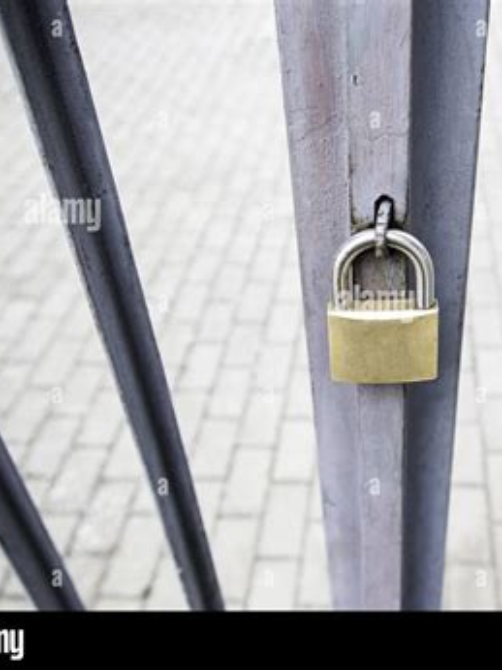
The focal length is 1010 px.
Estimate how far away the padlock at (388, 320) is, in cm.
36.6
